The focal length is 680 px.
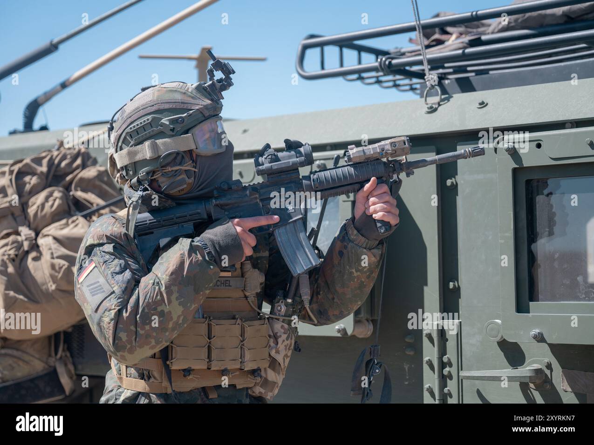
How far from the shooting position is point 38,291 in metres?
3.61

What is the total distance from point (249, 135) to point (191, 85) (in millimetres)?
1193

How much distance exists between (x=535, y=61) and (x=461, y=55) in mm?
418

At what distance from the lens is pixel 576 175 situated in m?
2.72

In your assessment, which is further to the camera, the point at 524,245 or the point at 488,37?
the point at 488,37

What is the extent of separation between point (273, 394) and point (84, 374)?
5.73 feet

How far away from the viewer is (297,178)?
8.84 ft

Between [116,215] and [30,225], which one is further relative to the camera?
[30,225]

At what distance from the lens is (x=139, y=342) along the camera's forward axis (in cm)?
219

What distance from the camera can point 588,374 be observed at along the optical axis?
2.65 meters

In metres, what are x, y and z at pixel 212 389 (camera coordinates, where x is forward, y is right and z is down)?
(2.50, -0.31, 0.61)

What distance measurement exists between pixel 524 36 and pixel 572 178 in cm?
93

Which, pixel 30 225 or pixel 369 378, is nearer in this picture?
pixel 369 378

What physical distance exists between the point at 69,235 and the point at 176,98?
1.47 meters

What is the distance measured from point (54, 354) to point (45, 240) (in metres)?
0.68

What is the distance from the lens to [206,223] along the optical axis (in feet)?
8.56

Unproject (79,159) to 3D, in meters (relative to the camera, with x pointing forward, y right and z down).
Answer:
(4.17, -1.33, -0.39)

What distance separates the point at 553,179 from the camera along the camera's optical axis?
2.78 metres

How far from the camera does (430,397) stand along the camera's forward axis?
119 inches

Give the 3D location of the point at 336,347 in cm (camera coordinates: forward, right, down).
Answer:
(332, 19, 61)

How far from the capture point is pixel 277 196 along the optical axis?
2664 mm

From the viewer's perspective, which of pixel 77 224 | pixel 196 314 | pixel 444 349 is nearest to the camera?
pixel 196 314

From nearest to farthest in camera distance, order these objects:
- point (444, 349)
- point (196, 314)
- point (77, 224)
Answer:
point (196, 314) < point (444, 349) < point (77, 224)
